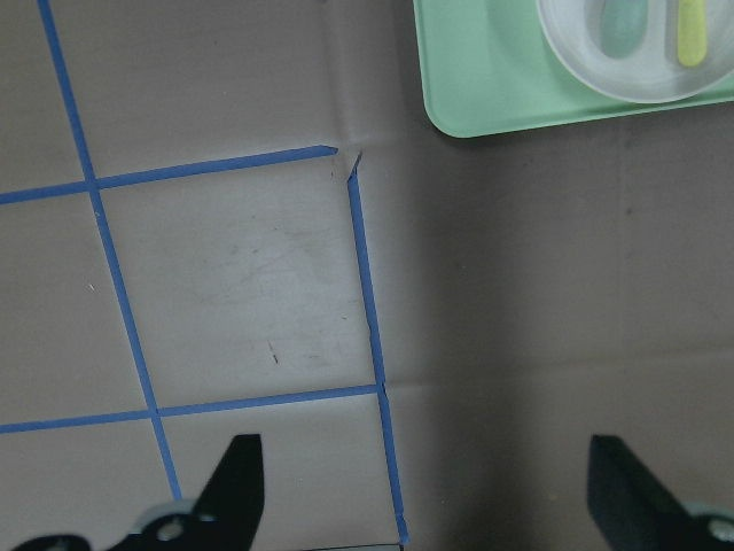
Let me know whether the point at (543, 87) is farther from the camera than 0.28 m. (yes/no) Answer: Yes.
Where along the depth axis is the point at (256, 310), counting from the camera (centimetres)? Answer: Its depth is about 52.0 cm.
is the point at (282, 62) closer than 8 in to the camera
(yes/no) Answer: No.
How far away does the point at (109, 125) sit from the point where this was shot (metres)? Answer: It's roughly 0.479 m from the lens.
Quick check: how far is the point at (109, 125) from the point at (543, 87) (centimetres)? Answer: Around 38.7 cm.
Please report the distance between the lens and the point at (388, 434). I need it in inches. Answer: The point at (388, 434) sits about 21.7 in away.
